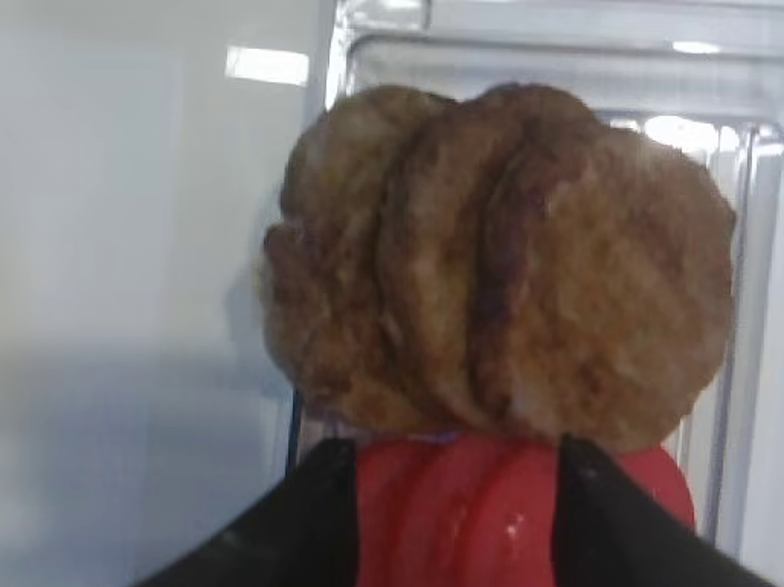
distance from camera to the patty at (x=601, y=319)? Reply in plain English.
Estimated at 18.3 cm.
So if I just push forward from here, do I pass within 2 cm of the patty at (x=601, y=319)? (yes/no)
no
